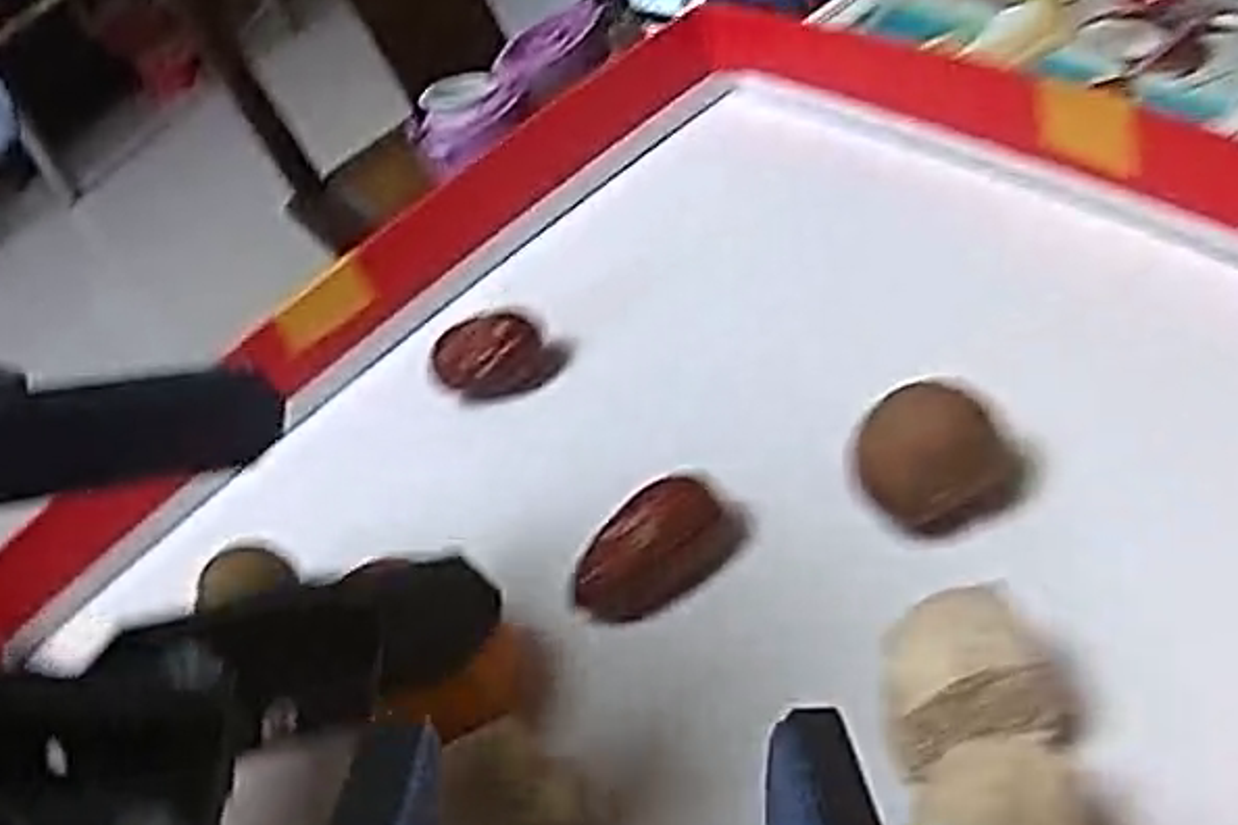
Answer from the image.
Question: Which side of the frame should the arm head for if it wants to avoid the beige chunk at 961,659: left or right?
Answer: left

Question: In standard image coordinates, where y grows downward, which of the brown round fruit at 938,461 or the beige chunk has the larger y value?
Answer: the beige chunk

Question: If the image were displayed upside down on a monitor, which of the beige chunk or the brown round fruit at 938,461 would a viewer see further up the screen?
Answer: the beige chunk

